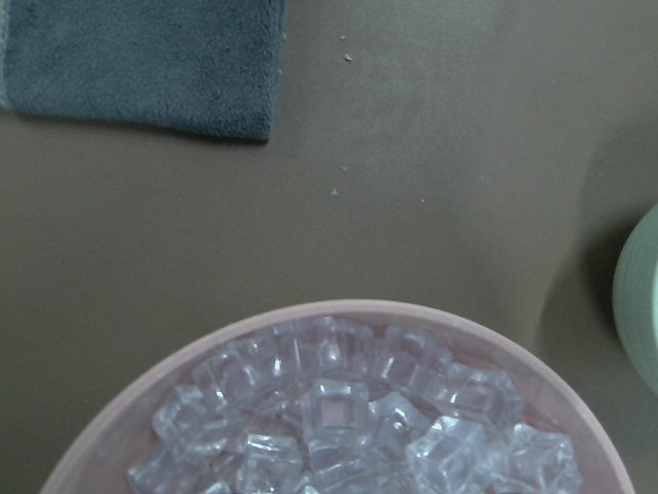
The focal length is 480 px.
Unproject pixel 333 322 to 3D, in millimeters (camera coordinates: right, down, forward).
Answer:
(1, 26, 163)

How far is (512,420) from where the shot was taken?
0.572ft

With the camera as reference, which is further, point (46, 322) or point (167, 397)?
point (46, 322)

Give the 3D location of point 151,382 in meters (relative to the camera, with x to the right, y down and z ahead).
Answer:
(-0.050, 0.038, 0.134)

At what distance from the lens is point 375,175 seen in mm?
245

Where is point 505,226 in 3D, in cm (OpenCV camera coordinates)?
(9.5, -1.1, 25.6)

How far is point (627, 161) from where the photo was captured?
0.27m

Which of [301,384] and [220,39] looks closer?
[301,384]

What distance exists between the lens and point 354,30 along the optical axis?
0.24m

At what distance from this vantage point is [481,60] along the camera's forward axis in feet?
0.83

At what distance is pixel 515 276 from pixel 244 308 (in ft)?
0.47

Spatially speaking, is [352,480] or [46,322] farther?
[46,322]

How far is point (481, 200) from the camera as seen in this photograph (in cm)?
25.4

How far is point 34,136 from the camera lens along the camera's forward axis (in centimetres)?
22.1

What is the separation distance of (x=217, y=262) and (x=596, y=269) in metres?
0.20

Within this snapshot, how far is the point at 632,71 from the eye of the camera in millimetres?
267

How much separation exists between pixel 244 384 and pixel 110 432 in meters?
0.05

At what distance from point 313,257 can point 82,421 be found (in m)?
0.13

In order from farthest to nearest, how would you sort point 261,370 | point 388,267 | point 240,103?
point 388,267 → point 240,103 → point 261,370

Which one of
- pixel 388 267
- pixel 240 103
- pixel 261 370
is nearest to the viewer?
pixel 261 370

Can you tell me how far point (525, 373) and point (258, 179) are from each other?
14.8 cm

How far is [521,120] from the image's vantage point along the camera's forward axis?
25.7 cm

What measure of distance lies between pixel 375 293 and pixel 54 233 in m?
0.16
